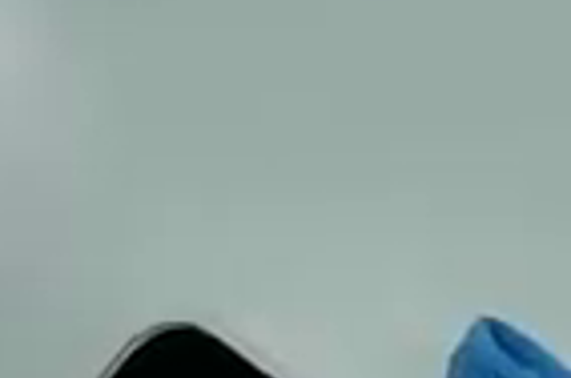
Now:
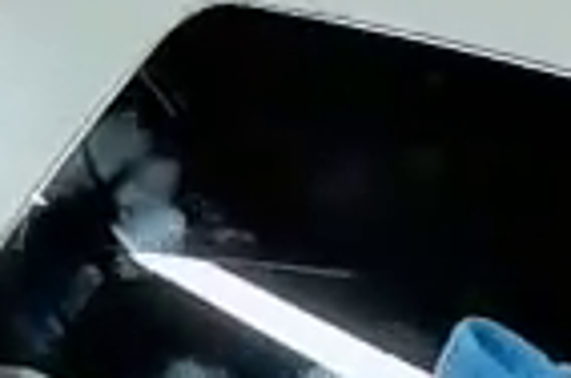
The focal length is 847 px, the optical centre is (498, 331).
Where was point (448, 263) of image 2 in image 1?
out of view
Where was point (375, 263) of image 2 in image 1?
out of view
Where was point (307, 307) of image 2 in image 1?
out of view
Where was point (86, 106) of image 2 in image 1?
out of view
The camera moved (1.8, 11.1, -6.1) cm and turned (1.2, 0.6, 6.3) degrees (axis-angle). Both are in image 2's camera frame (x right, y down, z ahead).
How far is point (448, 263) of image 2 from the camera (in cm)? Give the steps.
In image 1: out of view, so can't triangulate
Depth ≈ 17.3 cm
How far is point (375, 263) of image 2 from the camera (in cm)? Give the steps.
In image 1: out of view, so can't triangulate
Depth ≈ 17.7 cm
